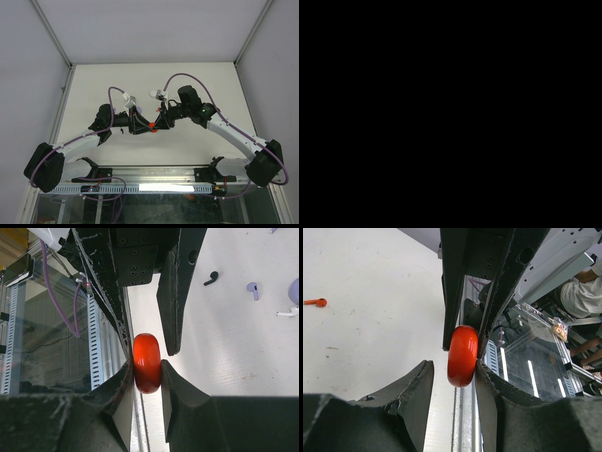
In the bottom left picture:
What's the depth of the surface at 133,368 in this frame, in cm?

12.5

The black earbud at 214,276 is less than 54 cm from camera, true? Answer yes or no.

yes

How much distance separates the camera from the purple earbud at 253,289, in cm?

30.8

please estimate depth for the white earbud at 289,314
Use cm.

28.1

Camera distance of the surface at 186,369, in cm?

33.8

